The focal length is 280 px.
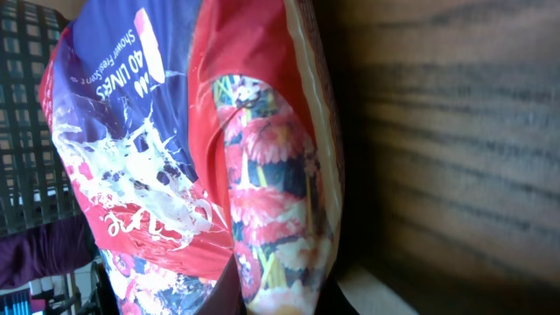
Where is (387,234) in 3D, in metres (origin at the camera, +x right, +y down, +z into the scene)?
(0.033, 0.024, 0.084)

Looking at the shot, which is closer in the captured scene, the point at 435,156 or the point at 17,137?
the point at 435,156

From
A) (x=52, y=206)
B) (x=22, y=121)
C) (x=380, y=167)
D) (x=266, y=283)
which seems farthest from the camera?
(x=52, y=206)

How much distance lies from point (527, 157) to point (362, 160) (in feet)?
0.129

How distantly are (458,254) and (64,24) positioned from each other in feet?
1.782

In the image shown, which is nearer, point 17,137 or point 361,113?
point 361,113

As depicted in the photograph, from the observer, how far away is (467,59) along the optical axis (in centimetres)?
6.7

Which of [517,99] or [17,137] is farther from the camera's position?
[17,137]

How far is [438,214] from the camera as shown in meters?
0.075

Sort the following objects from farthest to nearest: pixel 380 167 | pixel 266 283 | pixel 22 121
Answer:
pixel 22 121
pixel 380 167
pixel 266 283

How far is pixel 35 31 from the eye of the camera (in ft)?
1.249

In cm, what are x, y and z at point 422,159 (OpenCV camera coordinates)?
(3.9, 0.1, 7.7)

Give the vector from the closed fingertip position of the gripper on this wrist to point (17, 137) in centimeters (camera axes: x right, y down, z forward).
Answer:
(-38.6, -6.2, 32.2)

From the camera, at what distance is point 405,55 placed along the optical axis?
0.254ft

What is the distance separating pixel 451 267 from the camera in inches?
2.91

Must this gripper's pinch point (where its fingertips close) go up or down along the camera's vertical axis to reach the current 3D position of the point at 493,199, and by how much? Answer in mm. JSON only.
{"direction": "up", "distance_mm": 25}

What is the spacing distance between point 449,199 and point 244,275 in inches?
2.16

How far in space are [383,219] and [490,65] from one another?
4.8cm

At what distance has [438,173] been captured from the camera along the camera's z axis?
7.4 centimetres

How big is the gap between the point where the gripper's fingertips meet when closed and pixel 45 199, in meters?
0.568

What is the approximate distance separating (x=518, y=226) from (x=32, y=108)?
546 millimetres

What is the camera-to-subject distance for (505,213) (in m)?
0.064

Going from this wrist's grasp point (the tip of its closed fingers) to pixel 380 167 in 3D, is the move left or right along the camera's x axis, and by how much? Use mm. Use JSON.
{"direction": "right", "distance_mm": 31}

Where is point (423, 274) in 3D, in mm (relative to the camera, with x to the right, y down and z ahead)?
(41, 33, 79)

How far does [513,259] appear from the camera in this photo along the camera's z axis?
6.4cm

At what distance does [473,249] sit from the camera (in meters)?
0.070

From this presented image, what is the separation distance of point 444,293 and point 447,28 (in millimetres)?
68
